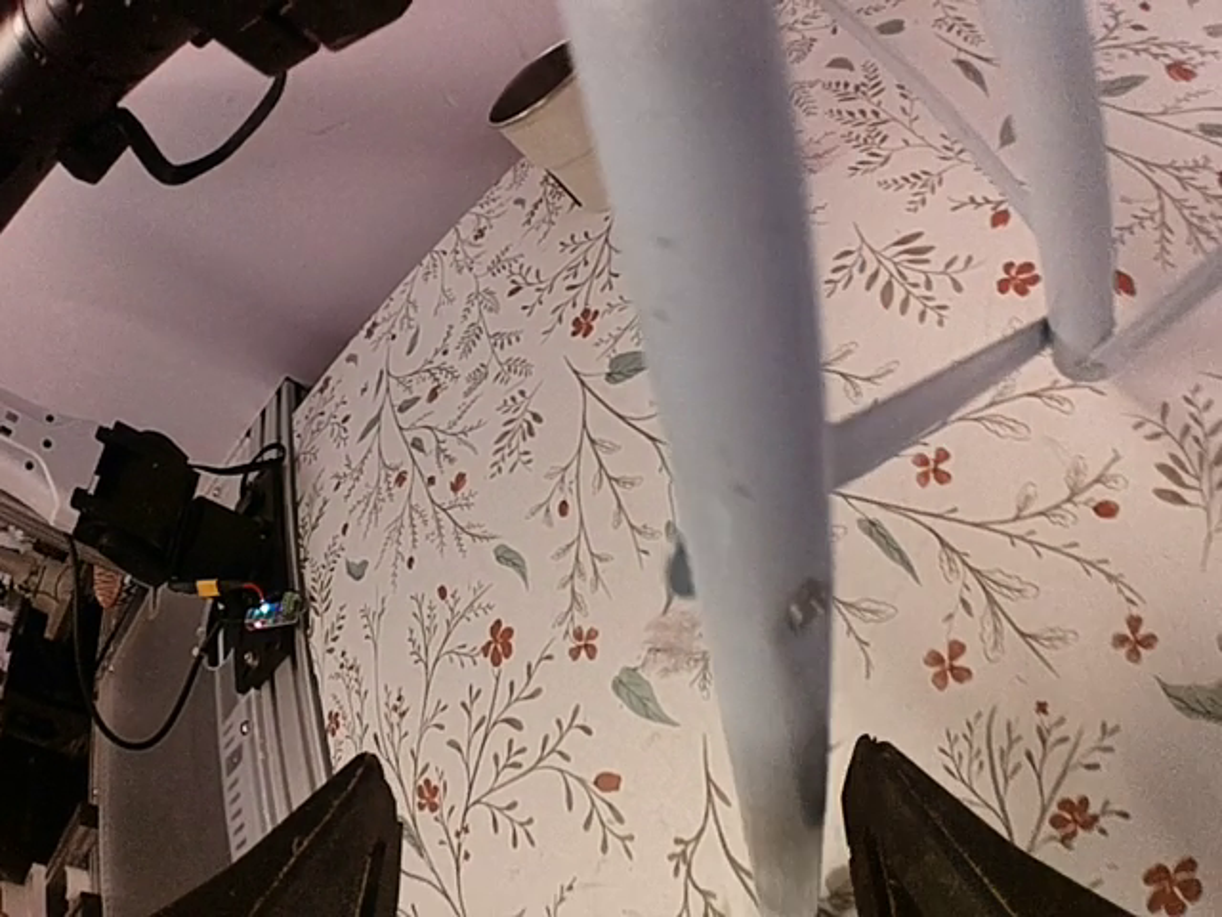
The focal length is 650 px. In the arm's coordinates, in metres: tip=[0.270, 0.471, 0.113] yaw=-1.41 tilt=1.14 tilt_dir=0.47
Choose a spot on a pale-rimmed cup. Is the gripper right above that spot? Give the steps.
Pale-rimmed cup: pixel (545, 106)
Spot straight below the gripper: (825, 799)
Offset right in the image: about -0.048 m
Offset up in the image: about 0.310 m
Image right, in the arm's axes = (cos(yaw), sin(yaw)) = (cos(-1.41), sin(-1.41)) = (0.160, -0.987)
Image up, in the arm's axes = (-sin(yaw), cos(yaw)) = (0.987, 0.160)
Move = offset right * image right + offset up * image up = -0.048 * (0.160, -0.987) + 0.310 * (0.987, 0.160) = (0.298, 0.097) m
New position = tip + move = (0.270, 0.471) + (0.298, 0.097) = (0.568, 0.568) m
Distance to move = sqrt(0.298^2 + 0.097^2) = 0.313 m
Lined up (within 0.02 m)? 0.313 >= 0.02, so no
